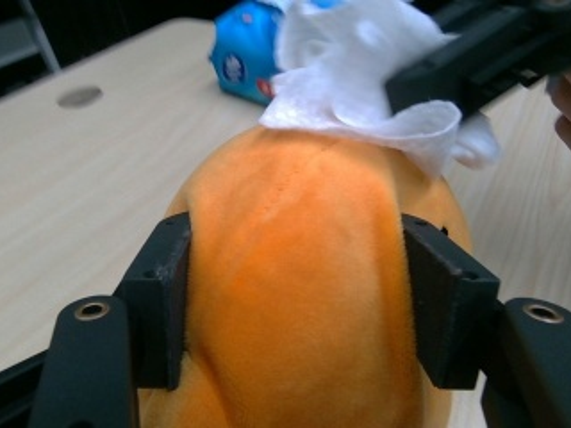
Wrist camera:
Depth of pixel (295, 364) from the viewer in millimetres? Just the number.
76
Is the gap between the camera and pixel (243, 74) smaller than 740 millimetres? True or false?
True
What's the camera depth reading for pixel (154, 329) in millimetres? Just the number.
69
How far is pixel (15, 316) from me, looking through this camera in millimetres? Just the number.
212
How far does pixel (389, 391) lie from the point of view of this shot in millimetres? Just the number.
80
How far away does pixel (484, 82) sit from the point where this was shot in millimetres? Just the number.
111
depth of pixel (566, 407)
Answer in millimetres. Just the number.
50
